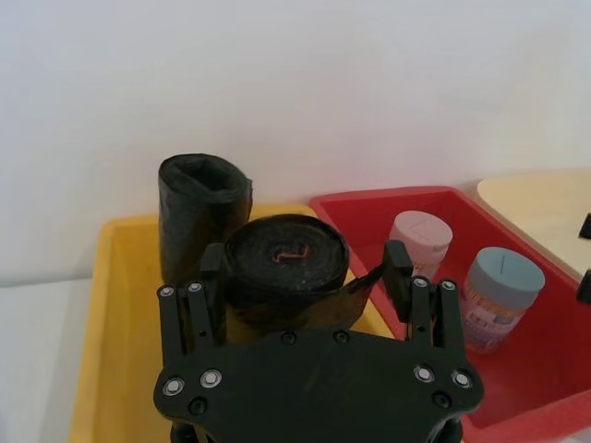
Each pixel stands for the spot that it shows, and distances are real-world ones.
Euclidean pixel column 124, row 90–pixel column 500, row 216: 382 millimeters
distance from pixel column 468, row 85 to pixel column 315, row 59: 171 millimeters
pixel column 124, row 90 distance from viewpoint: 259 millimeters
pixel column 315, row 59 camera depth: 288 millimeters
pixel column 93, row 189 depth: 299 millimeters
